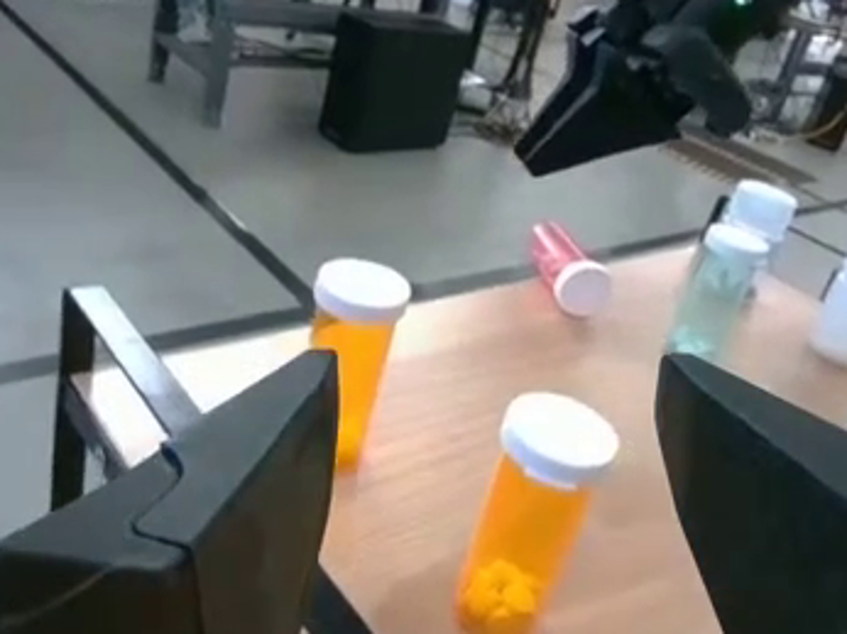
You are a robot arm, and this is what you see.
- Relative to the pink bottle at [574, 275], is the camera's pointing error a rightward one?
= no
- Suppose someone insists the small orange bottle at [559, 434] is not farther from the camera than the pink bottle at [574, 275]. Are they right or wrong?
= right
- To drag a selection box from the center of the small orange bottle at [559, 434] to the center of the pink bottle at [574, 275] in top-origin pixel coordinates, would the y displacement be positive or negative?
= negative
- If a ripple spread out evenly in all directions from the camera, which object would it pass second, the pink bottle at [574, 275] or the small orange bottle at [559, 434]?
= the pink bottle
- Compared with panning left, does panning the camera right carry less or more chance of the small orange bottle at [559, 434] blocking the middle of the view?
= more
